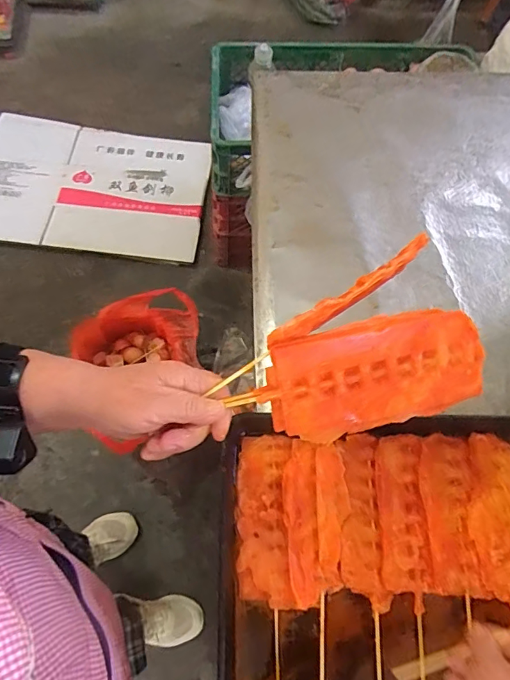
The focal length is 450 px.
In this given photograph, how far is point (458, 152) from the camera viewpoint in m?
0.74

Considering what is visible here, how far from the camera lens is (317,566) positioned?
1.636ft

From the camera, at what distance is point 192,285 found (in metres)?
1.49

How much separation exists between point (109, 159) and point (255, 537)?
1.46 meters

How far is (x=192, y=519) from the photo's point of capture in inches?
47.92

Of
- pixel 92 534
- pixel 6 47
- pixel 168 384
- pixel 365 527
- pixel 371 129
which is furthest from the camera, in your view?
pixel 6 47

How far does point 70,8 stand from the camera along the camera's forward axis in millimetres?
1774

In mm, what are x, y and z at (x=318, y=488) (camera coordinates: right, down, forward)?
(71, 167, 524)

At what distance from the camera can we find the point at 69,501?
1.21 metres

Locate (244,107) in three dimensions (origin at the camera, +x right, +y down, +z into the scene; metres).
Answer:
(-0.028, -0.580, 1.105)

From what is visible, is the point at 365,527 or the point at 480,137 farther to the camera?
the point at 480,137

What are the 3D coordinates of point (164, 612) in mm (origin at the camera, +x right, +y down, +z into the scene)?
(-213, 631, 1073)

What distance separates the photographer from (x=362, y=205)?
0.69 metres

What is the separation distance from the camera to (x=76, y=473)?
1.24 meters

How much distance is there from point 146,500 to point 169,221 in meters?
0.88

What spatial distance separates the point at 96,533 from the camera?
3.658 feet

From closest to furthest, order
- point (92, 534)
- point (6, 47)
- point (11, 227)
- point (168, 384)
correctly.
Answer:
point (168, 384) → point (92, 534) → point (11, 227) → point (6, 47)

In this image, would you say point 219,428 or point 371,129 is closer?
point 219,428

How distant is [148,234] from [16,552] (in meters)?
1.21

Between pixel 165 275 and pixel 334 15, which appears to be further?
pixel 334 15

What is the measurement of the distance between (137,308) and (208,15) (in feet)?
4.94

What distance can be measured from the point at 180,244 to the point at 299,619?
46.10 inches

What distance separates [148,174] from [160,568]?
4.067ft
